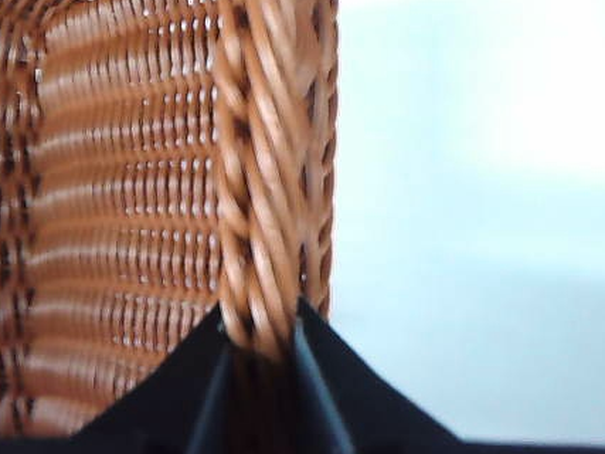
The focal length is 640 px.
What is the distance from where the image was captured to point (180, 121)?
20.5 cm

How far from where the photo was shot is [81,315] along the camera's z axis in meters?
0.227

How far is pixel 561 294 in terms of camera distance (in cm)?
27.4

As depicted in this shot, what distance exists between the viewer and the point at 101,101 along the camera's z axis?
0.747 ft

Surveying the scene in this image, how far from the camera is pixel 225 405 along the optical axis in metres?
0.110

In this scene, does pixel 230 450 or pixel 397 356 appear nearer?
pixel 230 450

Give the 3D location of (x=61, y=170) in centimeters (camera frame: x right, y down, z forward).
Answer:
(-9.2, -2.1, 23.9)

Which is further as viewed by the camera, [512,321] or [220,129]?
[512,321]

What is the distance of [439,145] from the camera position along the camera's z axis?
0.310m

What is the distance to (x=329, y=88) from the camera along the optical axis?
14.8cm

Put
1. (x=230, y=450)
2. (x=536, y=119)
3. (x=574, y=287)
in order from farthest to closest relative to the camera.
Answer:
(x=536, y=119) → (x=574, y=287) → (x=230, y=450)

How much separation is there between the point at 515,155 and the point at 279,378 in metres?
0.217

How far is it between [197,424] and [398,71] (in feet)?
0.894

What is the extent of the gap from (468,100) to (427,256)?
8.0cm

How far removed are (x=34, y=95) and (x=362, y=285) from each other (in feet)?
0.541

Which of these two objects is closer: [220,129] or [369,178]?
[220,129]

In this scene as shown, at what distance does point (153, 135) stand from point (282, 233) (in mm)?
113

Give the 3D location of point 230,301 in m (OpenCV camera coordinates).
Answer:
(-0.013, 0.013, 0.113)

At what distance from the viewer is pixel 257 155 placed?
11.3 centimetres

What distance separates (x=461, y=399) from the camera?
274mm

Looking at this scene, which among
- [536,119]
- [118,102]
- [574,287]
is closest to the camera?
[118,102]

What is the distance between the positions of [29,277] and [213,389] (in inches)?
6.95

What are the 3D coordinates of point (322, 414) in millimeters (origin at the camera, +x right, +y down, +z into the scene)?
(3, 27, 95)
